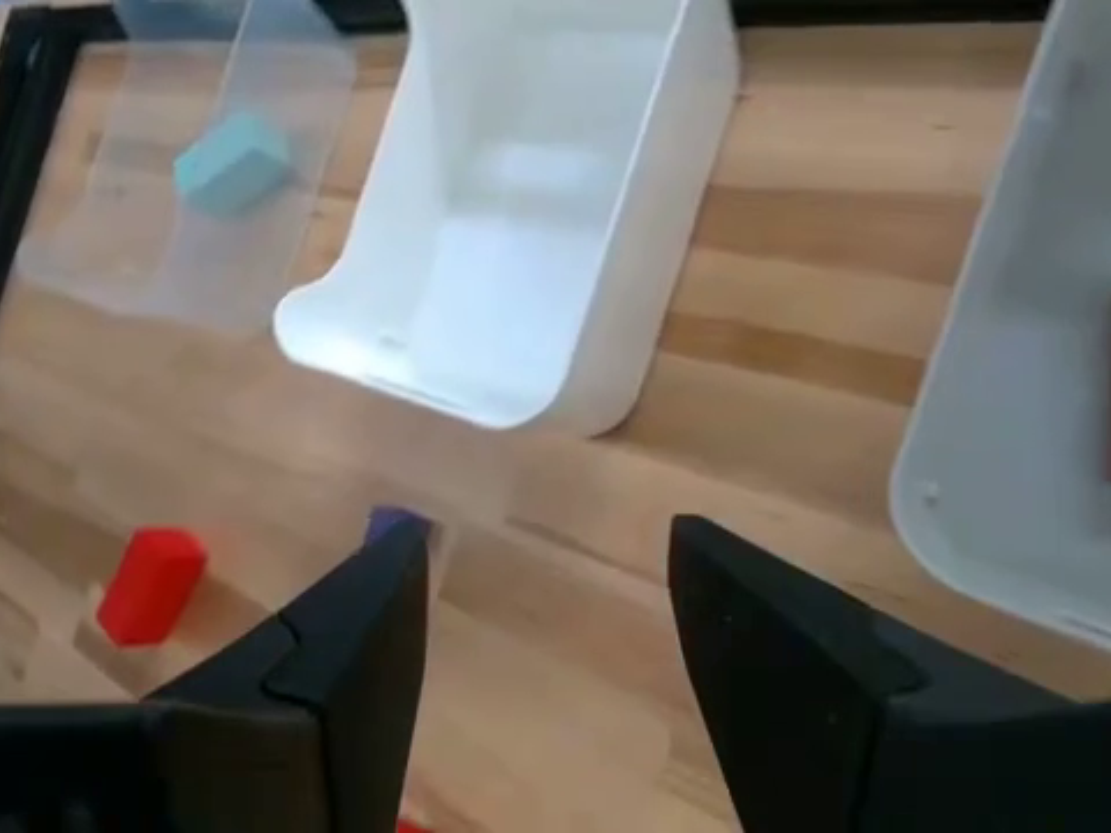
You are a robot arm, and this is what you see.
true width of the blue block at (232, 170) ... 7 cm.
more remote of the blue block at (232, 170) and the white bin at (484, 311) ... The blue block.
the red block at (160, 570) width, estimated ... 4 cm.
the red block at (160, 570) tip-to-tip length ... 7 cm.
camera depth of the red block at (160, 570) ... 40 cm.
